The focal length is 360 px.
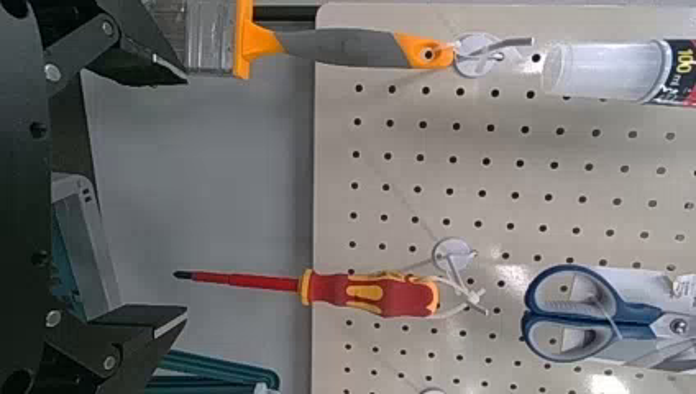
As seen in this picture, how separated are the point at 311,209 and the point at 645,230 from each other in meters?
0.307

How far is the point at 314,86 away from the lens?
0.339 m

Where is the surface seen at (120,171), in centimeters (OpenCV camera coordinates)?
(-25.1, -3.3, 38.7)

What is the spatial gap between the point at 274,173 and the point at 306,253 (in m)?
0.093

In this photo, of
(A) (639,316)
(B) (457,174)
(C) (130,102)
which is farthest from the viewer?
(C) (130,102)

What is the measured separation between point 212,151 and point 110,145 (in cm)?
11.7

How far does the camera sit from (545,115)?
0.298m

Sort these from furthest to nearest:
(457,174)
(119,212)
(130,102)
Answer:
(119,212), (130,102), (457,174)

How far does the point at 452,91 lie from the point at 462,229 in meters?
0.124

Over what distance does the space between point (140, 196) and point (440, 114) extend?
328 millimetres

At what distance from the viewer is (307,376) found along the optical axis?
429 mm

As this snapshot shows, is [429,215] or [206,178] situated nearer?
[429,215]

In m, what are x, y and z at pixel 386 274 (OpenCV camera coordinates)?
(0.026, 0.054, 0.259)

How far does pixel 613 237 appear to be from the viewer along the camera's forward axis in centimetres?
31.5

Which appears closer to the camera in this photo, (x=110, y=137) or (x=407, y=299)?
(x=407, y=299)

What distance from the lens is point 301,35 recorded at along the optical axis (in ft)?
0.753

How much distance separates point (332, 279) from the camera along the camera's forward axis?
25.9 cm

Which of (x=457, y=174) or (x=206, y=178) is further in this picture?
(x=206, y=178)

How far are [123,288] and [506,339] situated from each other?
1.423 ft

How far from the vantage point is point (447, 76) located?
299mm

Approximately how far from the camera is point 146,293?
42.2cm

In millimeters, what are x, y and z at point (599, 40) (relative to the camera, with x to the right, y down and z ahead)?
(198, -128, 280)

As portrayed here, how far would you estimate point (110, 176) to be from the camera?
390 millimetres
